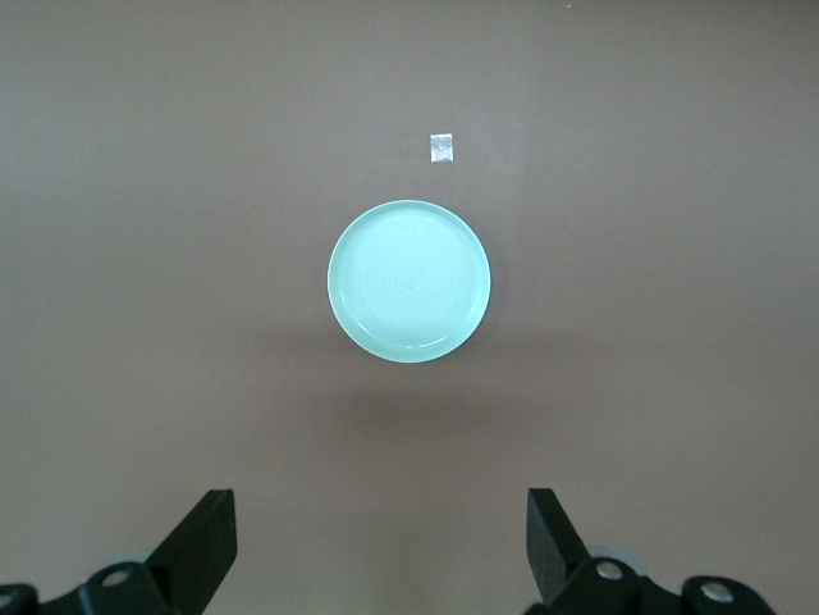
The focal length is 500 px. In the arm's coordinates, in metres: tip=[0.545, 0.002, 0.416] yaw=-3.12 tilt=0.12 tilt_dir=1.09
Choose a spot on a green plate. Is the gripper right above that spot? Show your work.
Green plate: pixel (407, 274)
Going straight down, the gripper lands at: (425, 297)
Error right in the image ≈ -0.019 m
Error up in the image ≈ 0.026 m
Image right, in the arm's axes = (cos(yaw), sin(yaw)) = (cos(-3.12), sin(-3.12)) = (-1.000, -0.022)
Image up, in the arm's axes = (-sin(yaw), cos(yaw)) = (0.022, -1.000)
Move = error right × image right + error up × image up = -0.019 × (-1.000, -0.022) + 0.026 × (0.022, -1.000) = (0.020, -0.026) m
Goal = tip + move = (0.545, 0.002) + (0.020, -0.026) = (0.565, -0.024) m
Distance to move = √(0.020² + (-0.026)²) = 0.033 m
Lined up (within 0.02 m)? 0.033 ≥ 0.02, so no
